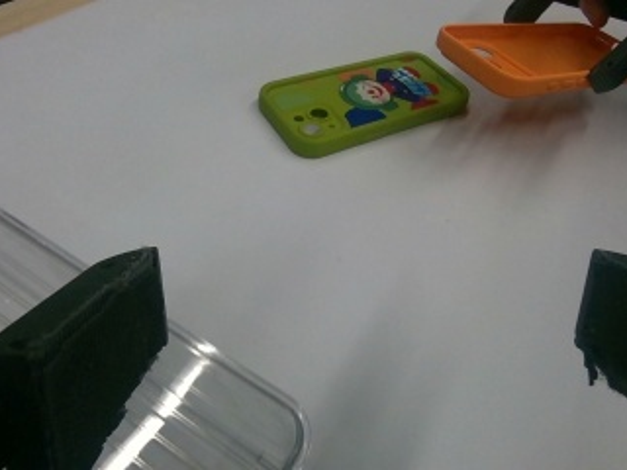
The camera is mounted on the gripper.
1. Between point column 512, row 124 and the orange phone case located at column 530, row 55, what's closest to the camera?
Looks like the orange phone case located at column 530, row 55.
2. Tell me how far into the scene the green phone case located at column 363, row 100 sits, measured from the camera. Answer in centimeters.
Looks like 30.0 cm.
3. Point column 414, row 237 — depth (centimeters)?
Roughly 23.8 cm from the viewpoint.
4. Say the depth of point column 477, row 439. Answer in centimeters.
It's 17.2 cm away.
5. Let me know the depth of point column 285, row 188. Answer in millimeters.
254 mm from the camera.
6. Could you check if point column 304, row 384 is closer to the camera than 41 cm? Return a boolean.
True
